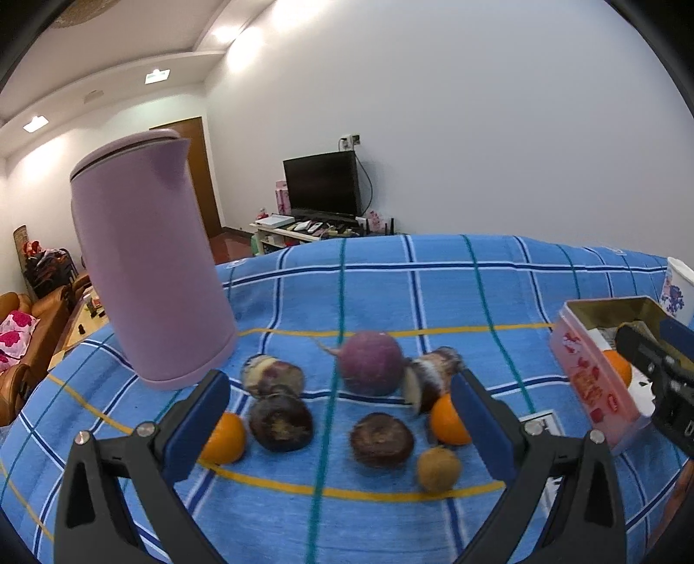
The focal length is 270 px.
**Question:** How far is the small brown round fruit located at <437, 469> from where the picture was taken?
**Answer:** 4.7 inches

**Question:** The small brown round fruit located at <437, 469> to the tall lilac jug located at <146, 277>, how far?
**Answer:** 9.7 inches

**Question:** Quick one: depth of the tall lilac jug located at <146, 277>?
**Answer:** 6.9 inches

